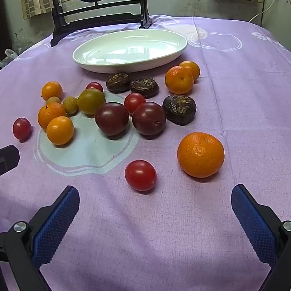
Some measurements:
The red tomato at column 140, row 175 is roughly 32 mm across.
The estimated distance from the red tomato at column 140, row 175 to the large orange at column 200, row 155 is 57 mm.
